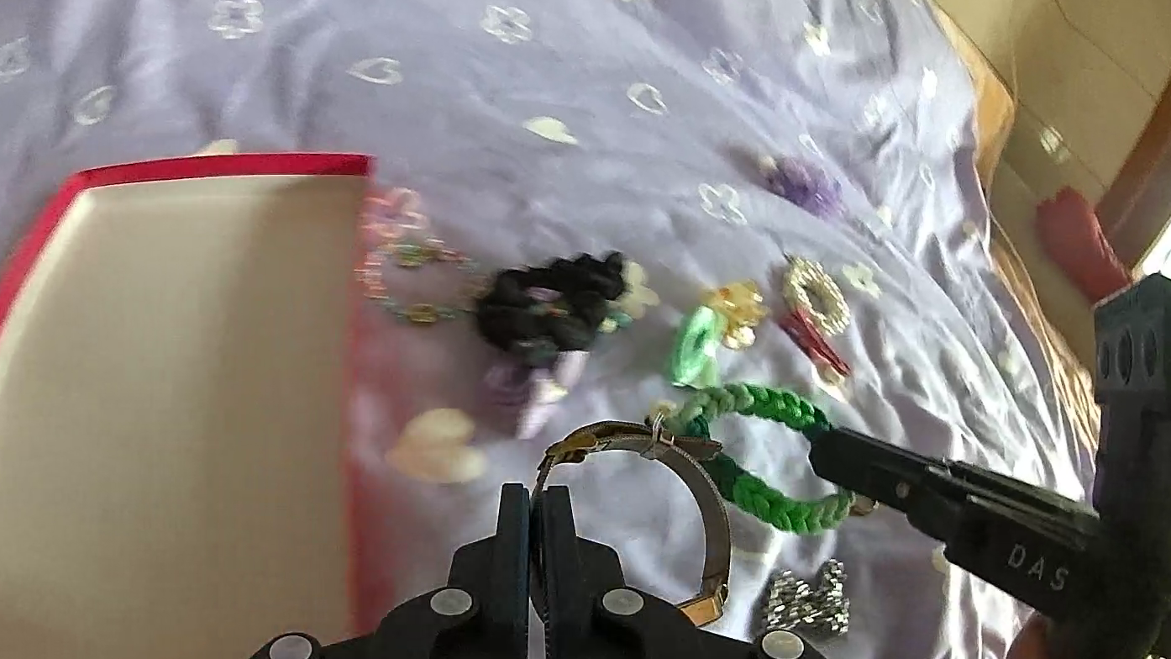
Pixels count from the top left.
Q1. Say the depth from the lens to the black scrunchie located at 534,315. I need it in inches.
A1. around 8.9 inches

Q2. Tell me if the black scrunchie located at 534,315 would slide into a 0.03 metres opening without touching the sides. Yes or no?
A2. no

